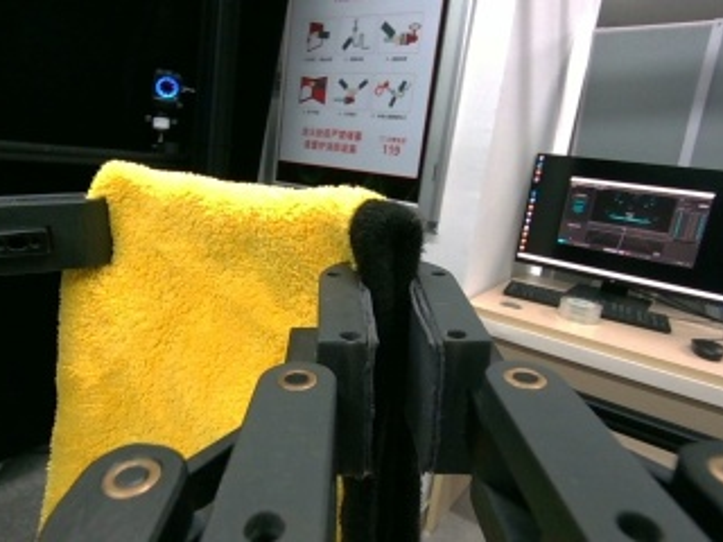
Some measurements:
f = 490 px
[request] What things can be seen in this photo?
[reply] A yellow and black cloth, black gripper parts, a poster-like display, a monitor, a keyboard, a mouse, a desk, a curtain and a small device with a blue glowing ring.
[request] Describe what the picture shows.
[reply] A black gripper pinches the dark edge of a fuzzy yellow cloth, with another dark gripper part at the cloth's other side and a desk with a computer in the background.
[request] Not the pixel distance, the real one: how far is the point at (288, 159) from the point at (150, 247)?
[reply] around 1.47 m
